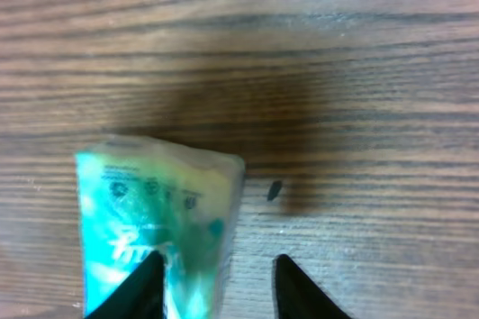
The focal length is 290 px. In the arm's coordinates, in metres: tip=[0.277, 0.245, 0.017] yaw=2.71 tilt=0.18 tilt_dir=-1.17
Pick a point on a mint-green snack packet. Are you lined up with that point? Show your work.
Mint-green snack packet: pixel (160, 187)
Where the gripper would land: (228, 258)
Gap right in the picture ≈ -0.020 m
Gap up in the picture ≈ 0.027 m
Picture right, in the arm's axes = (cos(yaw), sin(yaw)) = (cos(2.71), sin(2.71)) = (-0.908, 0.418)
Picture up, in the arm's axes = (-sin(yaw), cos(yaw)) = (-0.418, -0.908)
Move = gap right · picture right + gap up · picture up = -0.020 · (-0.908, 0.418) + 0.027 · (-0.418, -0.908) = (0.007, -0.033) m
New position = tip + move = (0.277, 0.245) + (0.007, -0.033) = (0.284, 0.212) m
Distance to move = √(0.007² + (-0.033)²) = 0.034 m
Lined up (within 0.02 m)? 0.034 ≥ 0.02, so no
